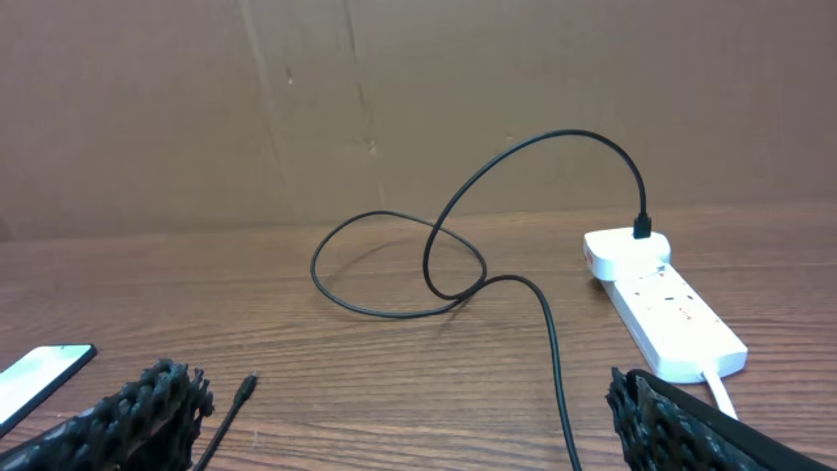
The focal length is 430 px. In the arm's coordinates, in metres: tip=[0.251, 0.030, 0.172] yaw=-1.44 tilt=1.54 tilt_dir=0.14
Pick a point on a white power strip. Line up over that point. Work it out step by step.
White power strip: pixel (693, 351)
Spot straight below the gripper: below the image
Error right in the image ≈ 0.181 m
Error up in the image ≈ 0.168 m
Image right, in the arm's axes = (cos(yaw), sin(yaw)) = (cos(-1.44), sin(-1.44)) = (0.130, -0.991)
Image up, in the arm's axes = (-sin(yaw), cos(yaw)) = (0.991, 0.130)
Move = error right × image right + error up × image up = 0.181 × (0.130, -0.991) + 0.168 × (0.991, 0.130) = (0.190, -0.158) m
Target = tip + move = (0.251, 0.030) + (0.190, -0.158) = (0.441, -0.128) m
Distance to move = √(0.190² + (-0.158)²) = 0.247 m
Lined up before the move (within 0.02 m)? 0.247 ≥ 0.02, so no
